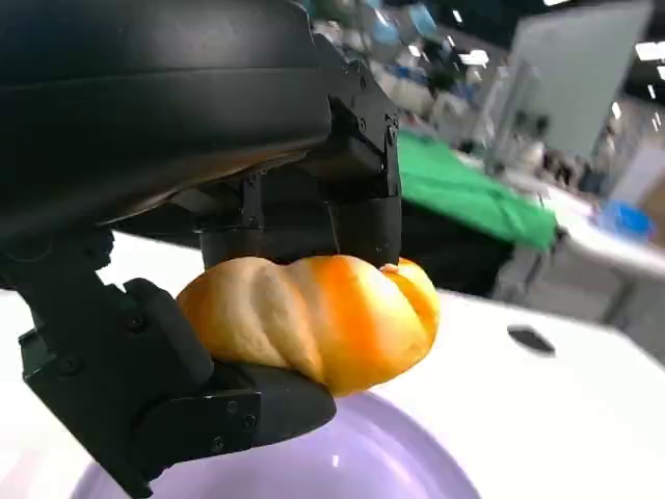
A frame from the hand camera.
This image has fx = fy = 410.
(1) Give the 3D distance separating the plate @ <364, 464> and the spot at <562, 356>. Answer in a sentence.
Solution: I get 12.9 in.
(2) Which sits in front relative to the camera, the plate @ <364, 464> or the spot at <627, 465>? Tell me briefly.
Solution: Looks like the plate @ <364, 464>.
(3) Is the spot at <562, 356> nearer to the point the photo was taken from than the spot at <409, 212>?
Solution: Yes
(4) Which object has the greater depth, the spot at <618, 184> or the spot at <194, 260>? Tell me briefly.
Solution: Probably the spot at <618, 184>.
